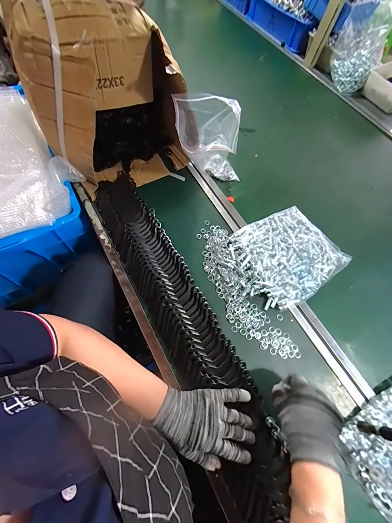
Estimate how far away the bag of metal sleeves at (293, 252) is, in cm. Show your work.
Endpoints: (245, 226), (314, 295)
True size ≈ 21.9 cm
Size in pixels = √((314 - 245)² + (295 - 226)²) = 98 px
Focal length ≈ 240 px
Distance = focal length × true size / size in pixels = 240 × 21.9 / 98 = 53.6 cm
